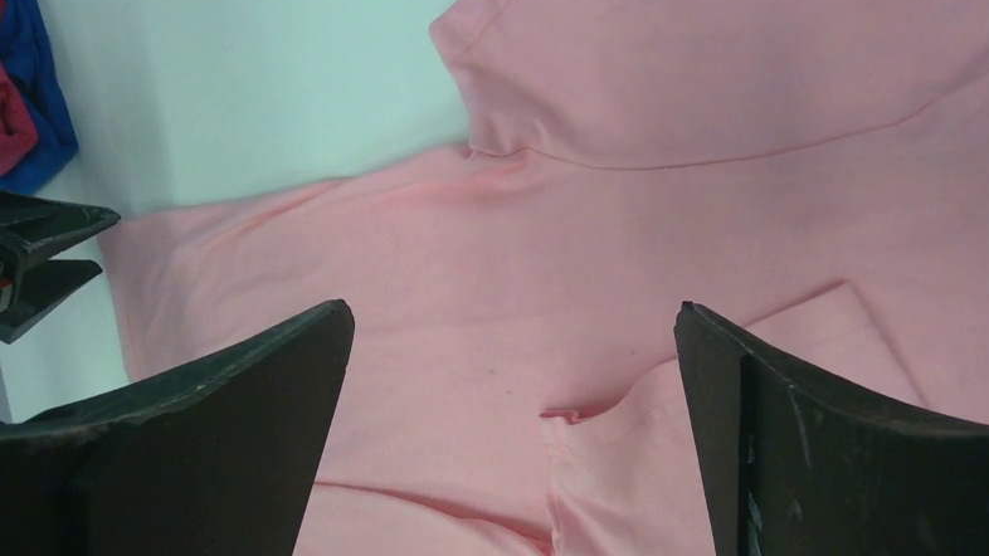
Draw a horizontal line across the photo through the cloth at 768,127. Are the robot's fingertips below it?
yes
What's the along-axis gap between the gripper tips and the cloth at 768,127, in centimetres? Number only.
9.3
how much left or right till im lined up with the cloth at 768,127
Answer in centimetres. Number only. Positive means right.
10.1
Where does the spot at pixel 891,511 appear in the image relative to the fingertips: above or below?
below
